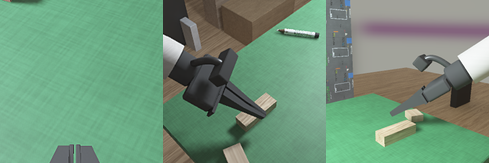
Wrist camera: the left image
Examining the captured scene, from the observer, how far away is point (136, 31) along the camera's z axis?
0.866 feet

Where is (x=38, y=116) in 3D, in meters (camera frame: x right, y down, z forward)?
(-0.029, 0.024, 0.207)

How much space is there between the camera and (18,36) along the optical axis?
10.33 inches

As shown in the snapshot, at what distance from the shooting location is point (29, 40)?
25.8cm

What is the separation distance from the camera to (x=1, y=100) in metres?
0.217

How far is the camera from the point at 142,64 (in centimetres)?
23.8

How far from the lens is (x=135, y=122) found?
20.3cm

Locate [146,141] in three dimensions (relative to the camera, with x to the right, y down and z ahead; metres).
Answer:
(0.041, 0.038, 0.193)

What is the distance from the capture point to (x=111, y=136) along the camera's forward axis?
0.196m

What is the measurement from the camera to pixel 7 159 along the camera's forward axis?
0.185m

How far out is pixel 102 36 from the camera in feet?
0.854
